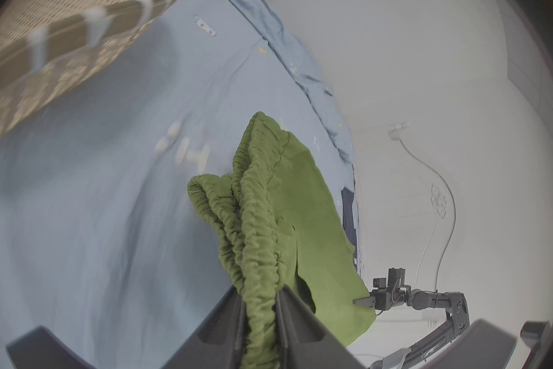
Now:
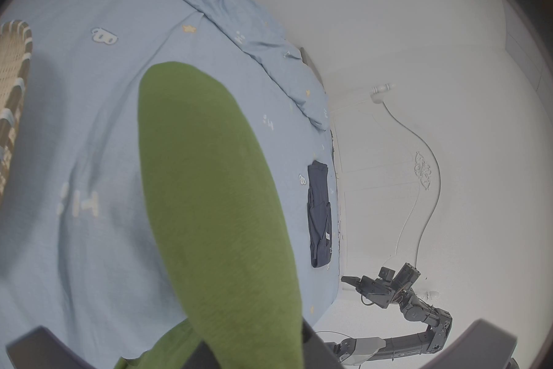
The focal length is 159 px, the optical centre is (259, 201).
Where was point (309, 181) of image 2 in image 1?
[342, 204]
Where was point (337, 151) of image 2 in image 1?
[358, 184]
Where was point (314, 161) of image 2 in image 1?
[345, 188]
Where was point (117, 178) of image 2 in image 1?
[223, 146]
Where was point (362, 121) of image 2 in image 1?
[381, 156]
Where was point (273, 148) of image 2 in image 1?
[320, 168]
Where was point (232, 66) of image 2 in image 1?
[291, 91]
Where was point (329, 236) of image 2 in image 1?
[356, 262]
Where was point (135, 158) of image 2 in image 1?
[238, 135]
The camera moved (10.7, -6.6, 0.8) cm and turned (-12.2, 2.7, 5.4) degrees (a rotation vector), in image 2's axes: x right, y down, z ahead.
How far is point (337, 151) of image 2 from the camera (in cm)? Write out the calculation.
In image 1: (358, 184)
Lens distortion: too large to triangulate
Depth by eye ≈ 103.4 cm
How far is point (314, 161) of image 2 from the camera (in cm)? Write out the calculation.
In image 1: (345, 188)
Lens distortion: too large to triangulate
Depth by eye ≈ 64.6 cm
